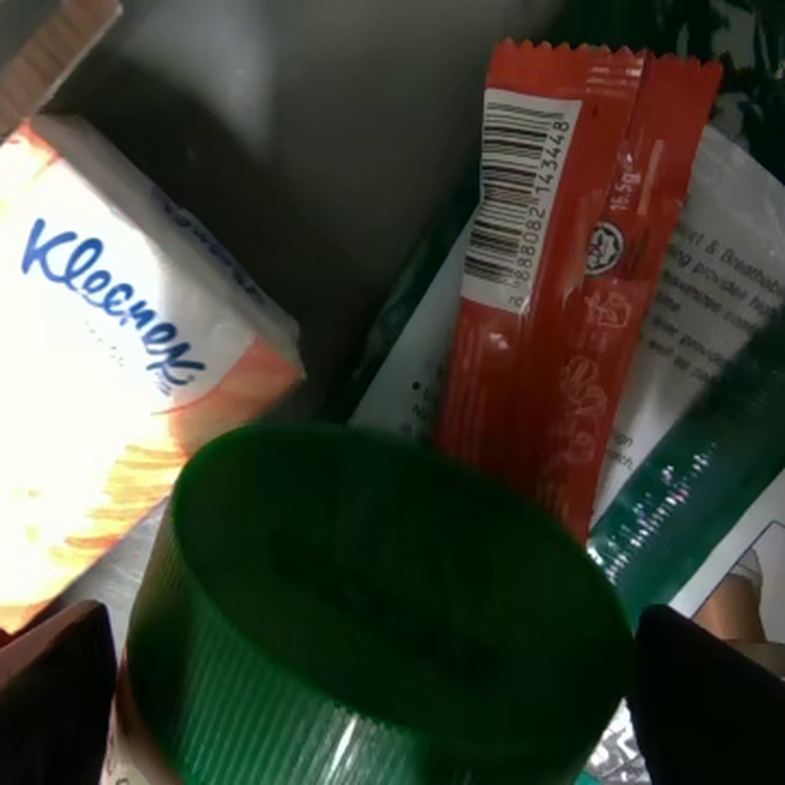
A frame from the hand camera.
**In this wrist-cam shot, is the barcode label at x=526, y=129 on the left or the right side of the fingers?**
right

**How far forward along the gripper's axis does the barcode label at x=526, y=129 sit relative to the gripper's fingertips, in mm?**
45 mm

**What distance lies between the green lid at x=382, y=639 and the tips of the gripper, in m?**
0.016 m

